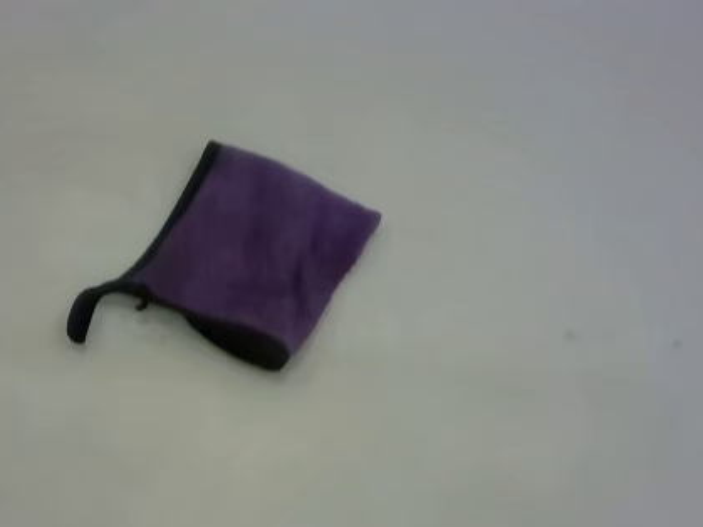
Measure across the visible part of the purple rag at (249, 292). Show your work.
Actual size ≈ 10.3 cm
Opposite edges: (160, 235), (310, 331)
Size in the image = √((310 - 160)² + (331 - 235)²) = 178 px
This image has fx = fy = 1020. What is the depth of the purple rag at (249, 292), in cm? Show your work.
Depth = focal length × actual size / size in the image = 1020 × 10.3 / 178 = 59.0 cm
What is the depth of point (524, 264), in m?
0.590
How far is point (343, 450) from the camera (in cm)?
52.7
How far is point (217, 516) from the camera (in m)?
0.507
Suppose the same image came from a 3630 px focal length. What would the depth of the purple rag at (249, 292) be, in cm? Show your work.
Depth = focal length × actual size / size in the image = 3630 × 10.3 / 178 = 210.1 cm
